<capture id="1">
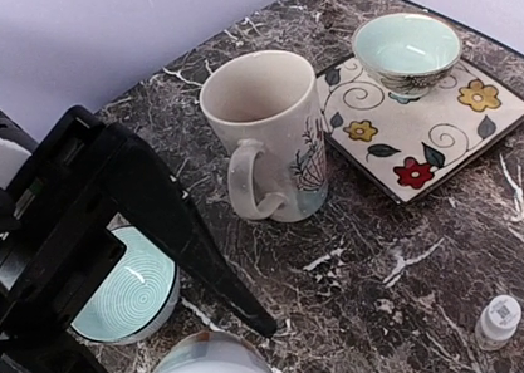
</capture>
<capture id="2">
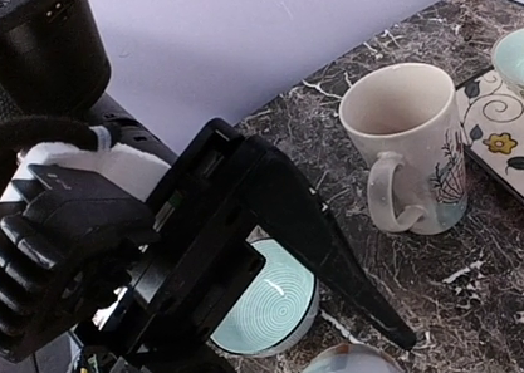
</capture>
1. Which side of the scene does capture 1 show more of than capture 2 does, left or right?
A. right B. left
A
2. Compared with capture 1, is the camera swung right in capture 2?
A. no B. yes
A
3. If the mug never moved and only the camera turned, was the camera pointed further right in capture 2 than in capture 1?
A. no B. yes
A
